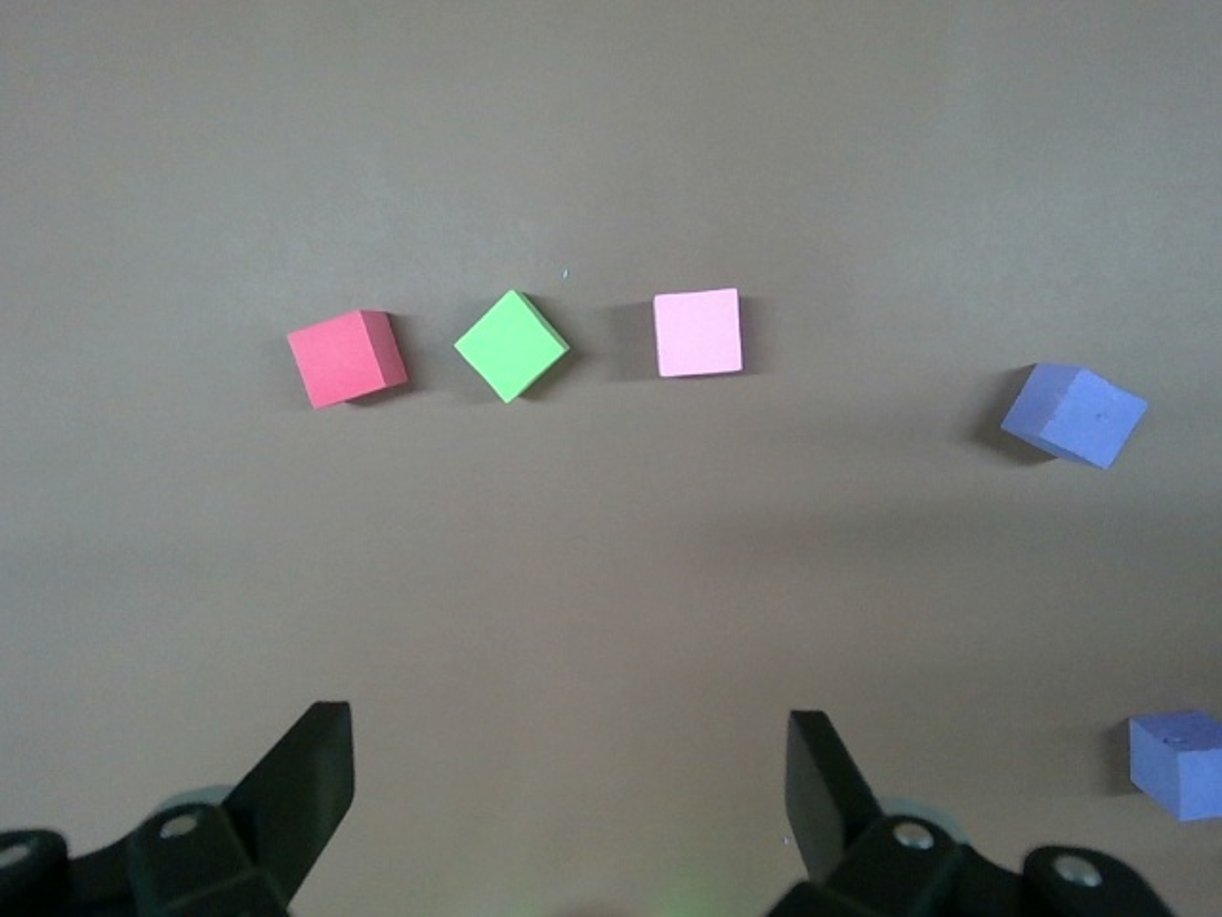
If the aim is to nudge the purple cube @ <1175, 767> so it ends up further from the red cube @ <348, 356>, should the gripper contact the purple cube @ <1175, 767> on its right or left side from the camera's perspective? left
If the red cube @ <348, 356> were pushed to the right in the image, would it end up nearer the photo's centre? yes
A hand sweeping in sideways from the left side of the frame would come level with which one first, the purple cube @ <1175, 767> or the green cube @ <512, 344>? the green cube
